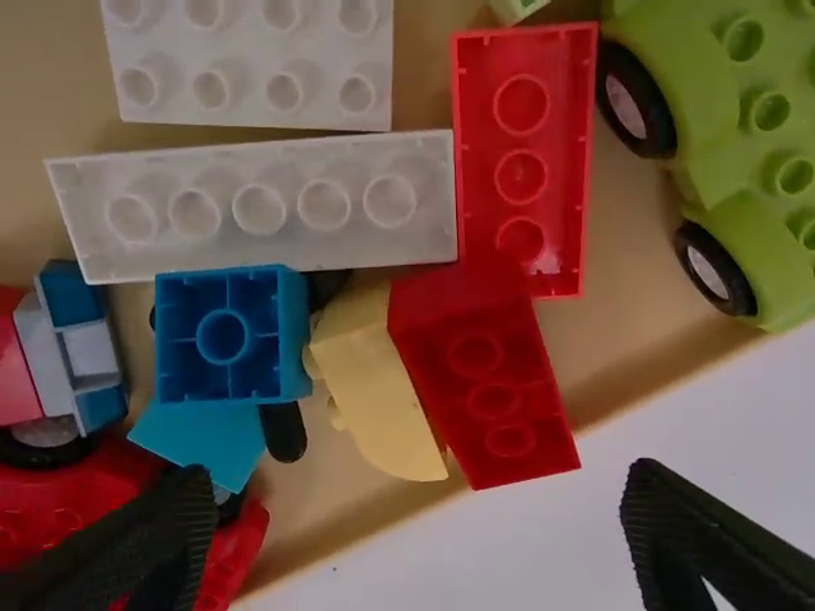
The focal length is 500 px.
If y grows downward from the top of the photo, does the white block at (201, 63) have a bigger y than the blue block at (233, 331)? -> No.
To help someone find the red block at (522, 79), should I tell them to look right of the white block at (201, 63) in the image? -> Yes.
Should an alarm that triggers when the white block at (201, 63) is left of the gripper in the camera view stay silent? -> No.
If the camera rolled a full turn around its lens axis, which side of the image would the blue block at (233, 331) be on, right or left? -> Left.
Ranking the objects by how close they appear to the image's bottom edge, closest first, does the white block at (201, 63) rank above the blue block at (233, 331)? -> No.
